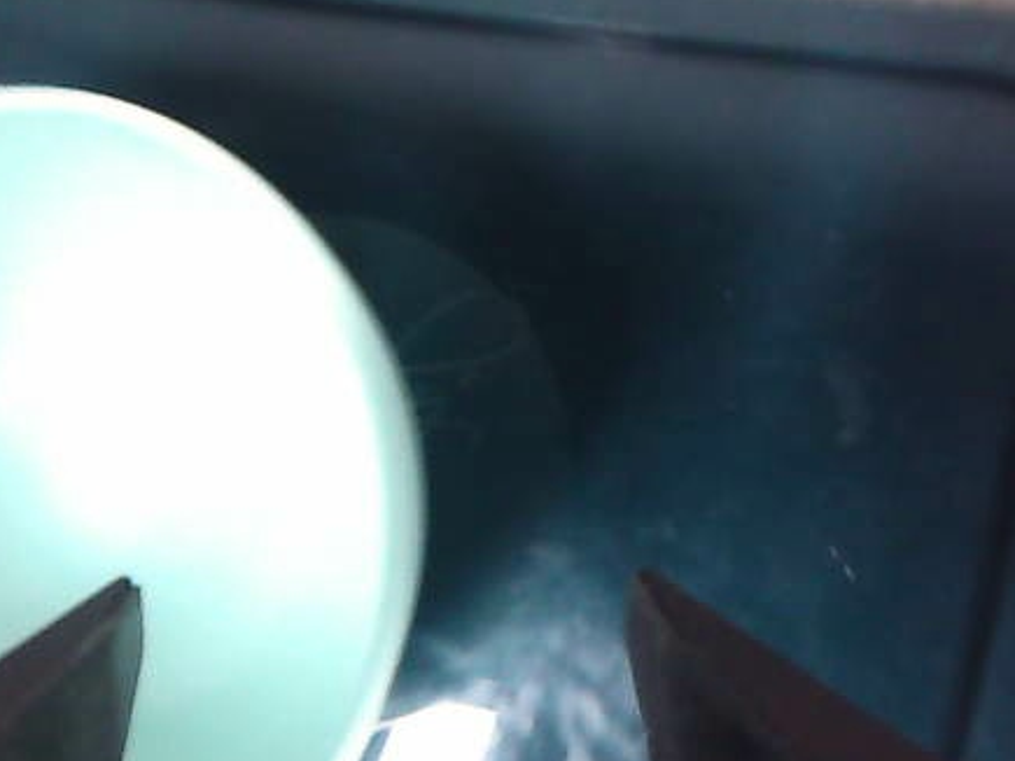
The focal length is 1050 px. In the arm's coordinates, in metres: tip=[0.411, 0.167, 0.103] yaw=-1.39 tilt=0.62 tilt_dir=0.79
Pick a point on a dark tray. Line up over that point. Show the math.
Dark tray: pixel (731, 276)
Spot straight below the gripper: (418, 600)
Gap right in the picture ≈ 0.036 m
Gap up in the picture ≈ 0.048 m
Picture right, in the arm's axes = (cos(yaw), sin(yaw)) = (cos(-1.39), sin(-1.39)) = (0.180, -0.984)
Picture up, in the arm's axes = (-sin(yaw), cos(yaw)) = (0.984, 0.180)
Move = gap right × picture right + gap up × picture up = 0.036 × (0.180, -0.984) + 0.048 × (0.984, 0.180) = (0.054, -0.027) m
Target = tip + move = (0.411, 0.167) + (0.054, -0.027) = (0.465, 0.140) m
Distance to move = √(0.054² + (-0.027)²) = 0.060 m
Already lined up (within 0.02 m)? 0.060 ≥ 0.02, so no
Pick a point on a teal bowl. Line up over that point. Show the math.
Teal bowl: pixel (22, 353)
Spot straight below the gripper: (418, 600)
Gap right in the picture ≈ -0.085 m
Gap up in the picture ≈ 0.037 m
Picture right, in the arm's axes = (cos(yaw), sin(yaw)) = (cos(-1.39), sin(-1.39)) = (0.180, -0.984)
Picture up, in the arm's axes = (-sin(yaw), cos(yaw)) = (0.984, 0.180)
Move = gap right × picture right + gap up × picture up = -0.085 × (0.180, -0.984) + 0.037 × (0.984, 0.180) = (0.021, 0.090) m
Target = tip + move = (0.411, 0.167) + (0.021, 0.090) = (0.432, 0.257) m
Distance to move = √(0.021² + 0.090²) = 0.092 m
Already lined up (within 0.02 m)? 0.092 ≥ 0.02, so no
